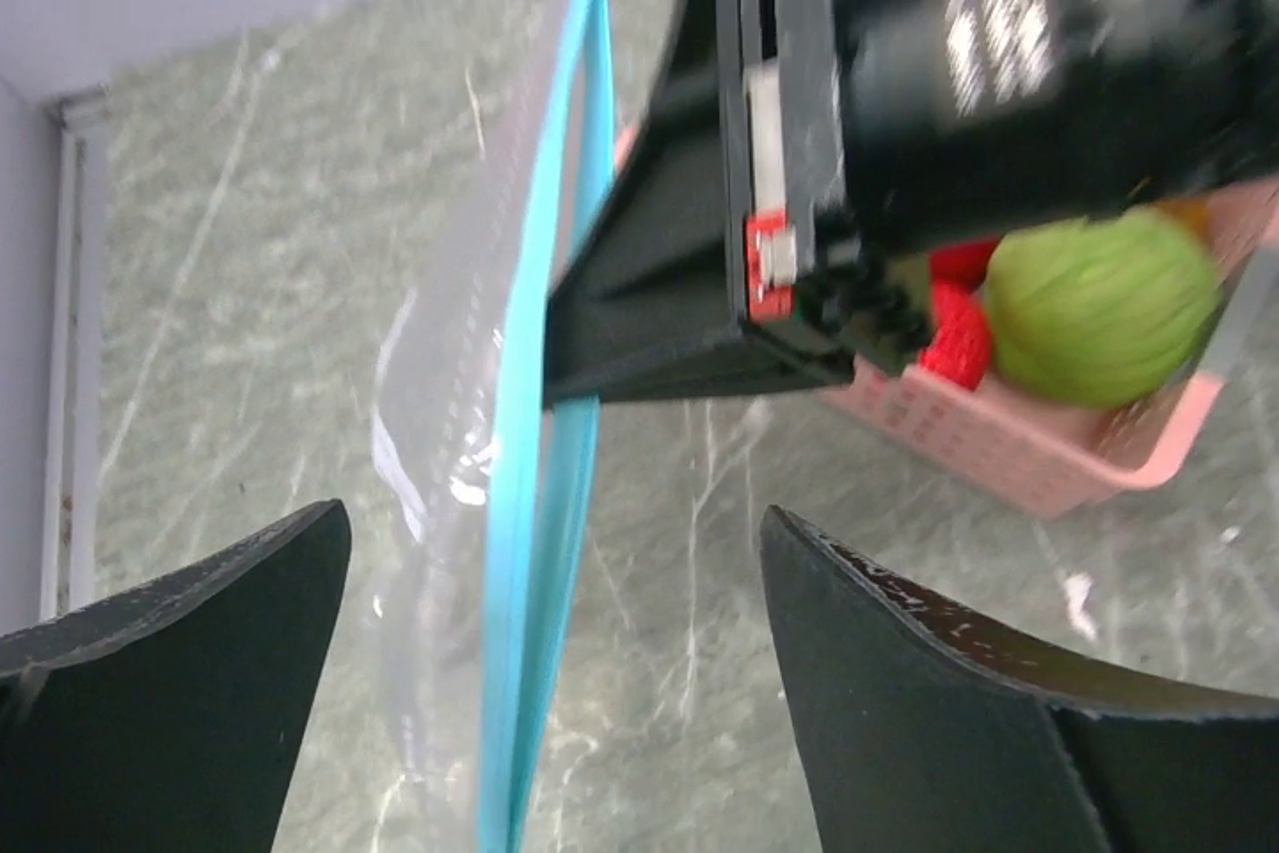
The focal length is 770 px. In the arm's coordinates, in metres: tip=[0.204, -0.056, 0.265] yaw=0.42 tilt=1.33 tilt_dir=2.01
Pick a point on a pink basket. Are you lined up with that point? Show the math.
Pink basket: pixel (1054, 454)
Spot straight below the gripper: (575, 574)
Offset right in the image ≈ 0.188 m
Offset up in the image ≈ 0.083 m
Image right, in the arm's axes = (cos(yaw), sin(yaw)) = (cos(0.42), sin(0.42)) = (0.913, 0.408)
Image up, in the arm's axes = (-sin(yaw), cos(yaw)) = (-0.408, 0.913)
Move = offset right * image right + offset up * image up = 0.188 * (0.913, 0.408) + 0.083 * (-0.408, 0.913) = (0.138, 0.152) m
Goal = tip + move = (0.204, -0.056) + (0.138, 0.152) = (0.342, 0.096) m
Distance to move = sqrt(0.138^2 + 0.152^2) = 0.205 m
Lined up (within 0.02 m)? 0.205 >= 0.02, so no
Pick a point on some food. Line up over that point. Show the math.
Food: pixel (1102, 294)
Spot straight below the gripper: (575, 574)
Offset right in the image ≈ 0.212 m
Offset up in the image ≈ 0.145 m
Image right, in the arm's axes = (cos(yaw), sin(yaw)) = (cos(0.42), sin(0.42)) = (0.913, 0.408)
Image up, in the arm's axes = (-sin(yaw), cos(yaw)) = (-0.408, 0.913)
Move = offset right * image right + offset up * image up = 0.212 * (0.913, 0.408) + 0.145 * (-0.408, 0.913) = (0.134, 0.219) m
Goal = tip + move = (0.204, -0.056) + (0.134, 0.219) = (0.338, 0.163) m
Distance to move = sqrt(0.134^2 + 0.219^2) = 0.257 m
Already lined up (within 0.02 m)? 0.257 >= 0.02, so no
